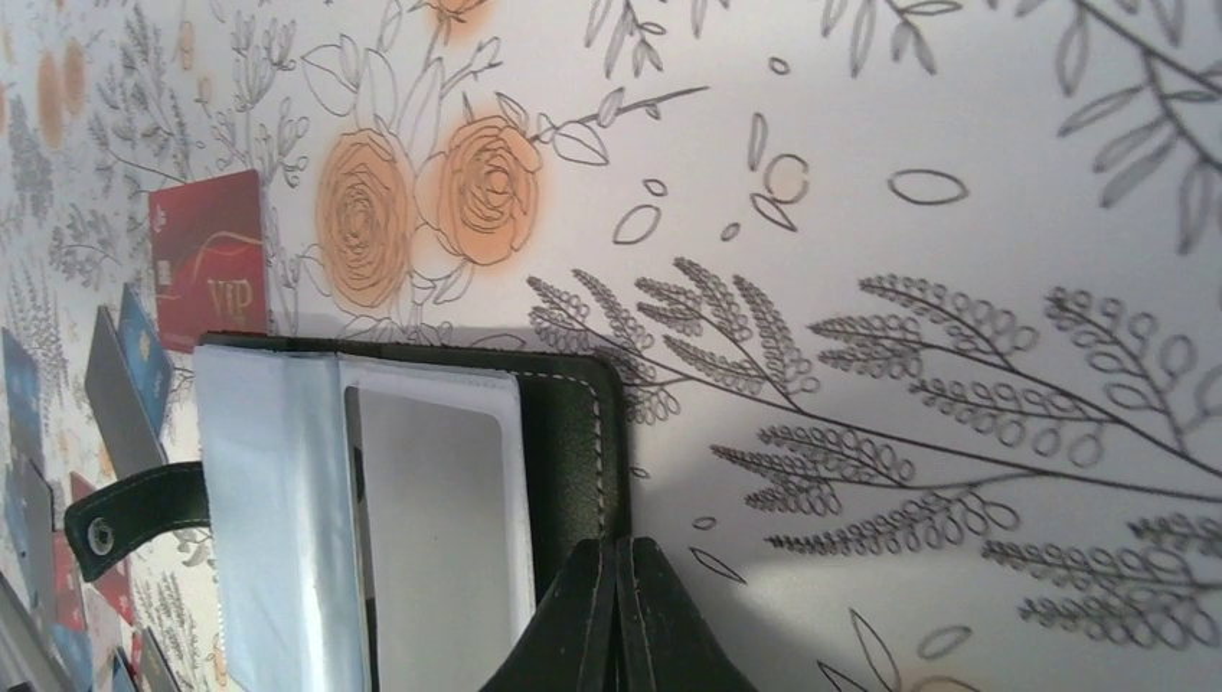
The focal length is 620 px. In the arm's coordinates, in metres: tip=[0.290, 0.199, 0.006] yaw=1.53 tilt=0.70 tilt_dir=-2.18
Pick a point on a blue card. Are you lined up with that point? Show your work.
Blue card: at (150, 368)
Where the gripper would land if lowered vertically: (636, 565)
Error right in the picture ≈ -0.219 m
Error up in the picture ≈ 0.019 m
Picture right, in the arm's axes = (cos(yaw), sin(yaw)) = (cos(1.53), sin(1.53)) = (0.041, 0.999)
Picture up, in the arm's axes = (-sin(yaw), cos(yaw)) = (-0.999, 0.041)
Move = error right · picture right + error up · picture up = -0.219 · (0.041, 0.999) + 0.019 · (-0.999, 0.041) = (-0.028, -0.218) m
Goal = tip + move = (0.290, 0.199) + (-0.028, -0.218) = (0.262, -0.019) m
Distance to move = √((-0.028)² + (-0.218)²) = 0.220 m
Lined up (within 0.02 m)? 0.220 ≥ 0.02, so no
